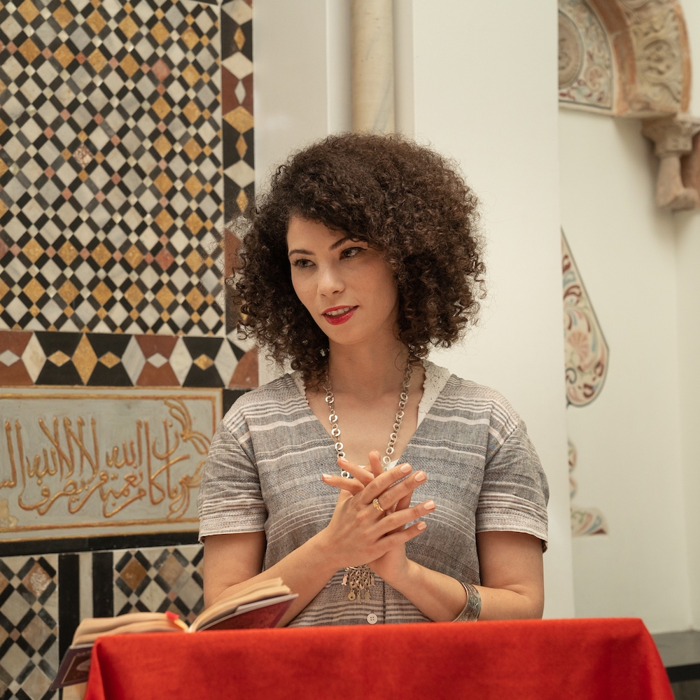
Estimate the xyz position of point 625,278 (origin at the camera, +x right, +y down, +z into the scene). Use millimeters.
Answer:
(1358, -350, 4324)

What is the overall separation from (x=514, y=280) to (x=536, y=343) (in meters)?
0.25

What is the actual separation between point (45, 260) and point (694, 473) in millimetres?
3173

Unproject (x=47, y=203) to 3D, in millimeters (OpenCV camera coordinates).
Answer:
(-1140, -552, 3303)

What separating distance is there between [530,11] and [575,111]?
985 mm

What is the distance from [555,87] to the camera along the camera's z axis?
347cm

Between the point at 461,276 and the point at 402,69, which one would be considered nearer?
the point at 461,276

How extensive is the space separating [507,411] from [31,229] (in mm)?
2094

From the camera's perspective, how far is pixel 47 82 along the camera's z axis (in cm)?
333

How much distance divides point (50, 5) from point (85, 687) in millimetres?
2893

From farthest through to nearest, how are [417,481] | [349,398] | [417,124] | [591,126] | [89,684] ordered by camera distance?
1. [591,126]
2. [417,124]
3. [349,398]
4. [417,481]
5. [89,684]

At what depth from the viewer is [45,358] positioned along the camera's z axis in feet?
10.6

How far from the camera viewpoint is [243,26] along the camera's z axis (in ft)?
12.3

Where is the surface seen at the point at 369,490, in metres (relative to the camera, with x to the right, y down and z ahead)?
(0.04, 0.25, 1.57)

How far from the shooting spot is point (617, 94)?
14.3ft

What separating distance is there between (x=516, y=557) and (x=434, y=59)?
2008 mm

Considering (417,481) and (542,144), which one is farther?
(542,144)

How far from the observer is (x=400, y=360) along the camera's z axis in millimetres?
2061

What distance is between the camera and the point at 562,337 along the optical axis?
340 cm

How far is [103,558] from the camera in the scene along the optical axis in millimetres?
3246

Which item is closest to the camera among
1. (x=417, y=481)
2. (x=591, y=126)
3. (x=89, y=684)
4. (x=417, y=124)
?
(x=89, y=684)

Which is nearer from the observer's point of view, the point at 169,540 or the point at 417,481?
the point at 417,481

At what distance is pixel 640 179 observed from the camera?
4.41m
